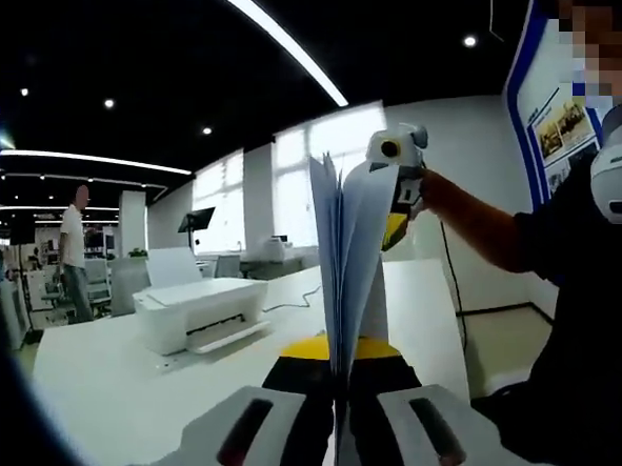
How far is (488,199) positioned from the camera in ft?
5.986

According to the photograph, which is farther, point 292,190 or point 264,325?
point 292,190

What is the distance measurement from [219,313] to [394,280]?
938 mm

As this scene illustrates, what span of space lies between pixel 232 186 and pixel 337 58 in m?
2.726

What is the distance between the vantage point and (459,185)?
2000 mm

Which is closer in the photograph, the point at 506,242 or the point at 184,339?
the point at 506,242

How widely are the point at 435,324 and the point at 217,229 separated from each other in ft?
13.222

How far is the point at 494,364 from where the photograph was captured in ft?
3.073

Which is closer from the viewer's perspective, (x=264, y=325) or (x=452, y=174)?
(x=264, y=325)

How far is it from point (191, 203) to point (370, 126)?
4.007 meters

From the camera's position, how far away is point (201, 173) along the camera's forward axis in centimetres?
427.5

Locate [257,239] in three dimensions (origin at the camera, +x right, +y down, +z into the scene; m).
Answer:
(-0.826, 0.096, 3.339)

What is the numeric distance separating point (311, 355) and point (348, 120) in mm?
3063

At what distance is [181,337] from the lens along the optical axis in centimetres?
45.7

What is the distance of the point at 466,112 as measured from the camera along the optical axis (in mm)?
1892

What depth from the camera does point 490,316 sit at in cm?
163.8

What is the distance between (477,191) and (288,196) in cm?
244.9

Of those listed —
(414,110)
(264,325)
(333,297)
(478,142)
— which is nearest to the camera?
(333,297)

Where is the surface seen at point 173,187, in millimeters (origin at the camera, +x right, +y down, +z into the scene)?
(-3647, -1156, 4907)

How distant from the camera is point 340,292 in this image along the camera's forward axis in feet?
0.277

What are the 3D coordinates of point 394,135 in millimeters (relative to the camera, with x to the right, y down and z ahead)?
(109, -133, 262)

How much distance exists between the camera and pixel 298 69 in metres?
2.134

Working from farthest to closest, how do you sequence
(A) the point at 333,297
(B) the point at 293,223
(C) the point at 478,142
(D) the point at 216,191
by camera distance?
(D) the point at 216,191, (B) the point at 293,223, (C) the point at 478,142, (A) the point at 333,297
